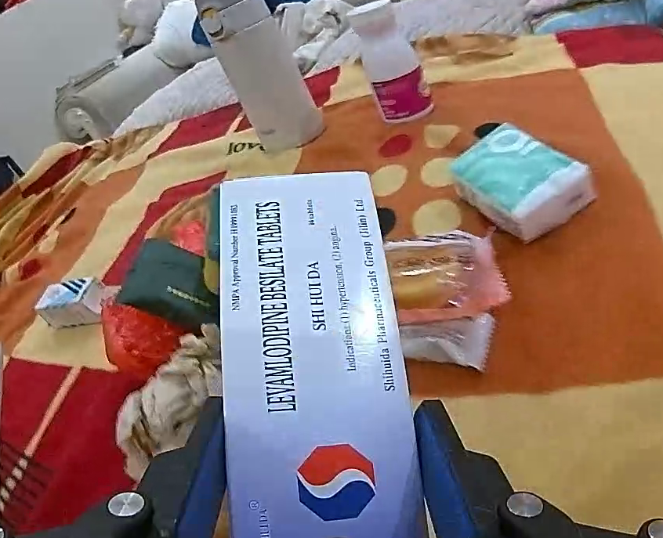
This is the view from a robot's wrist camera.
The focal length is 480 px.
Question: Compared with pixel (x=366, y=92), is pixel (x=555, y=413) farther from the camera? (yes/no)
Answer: No

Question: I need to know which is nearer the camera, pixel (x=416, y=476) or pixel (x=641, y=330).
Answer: pixel (x=416, y=476)

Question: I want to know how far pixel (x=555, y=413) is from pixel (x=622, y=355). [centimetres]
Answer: 3.8

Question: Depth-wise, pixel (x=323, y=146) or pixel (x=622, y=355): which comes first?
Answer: pixel (x=622, y=355)

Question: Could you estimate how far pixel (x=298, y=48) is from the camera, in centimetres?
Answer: 129.2

